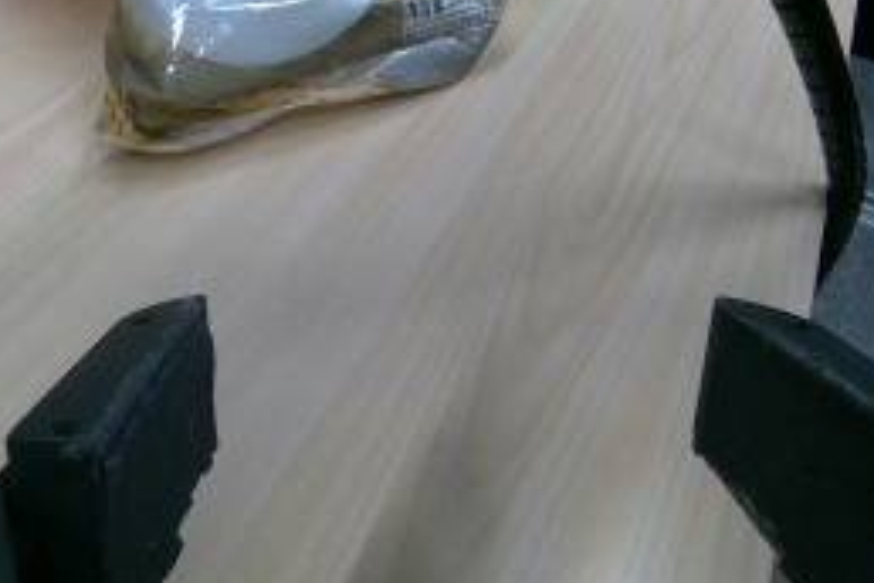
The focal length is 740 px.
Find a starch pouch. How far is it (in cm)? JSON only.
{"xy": [296, 5], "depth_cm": 21.7}
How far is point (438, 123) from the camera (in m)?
0.24
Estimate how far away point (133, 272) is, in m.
0.19
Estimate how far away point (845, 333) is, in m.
1.05
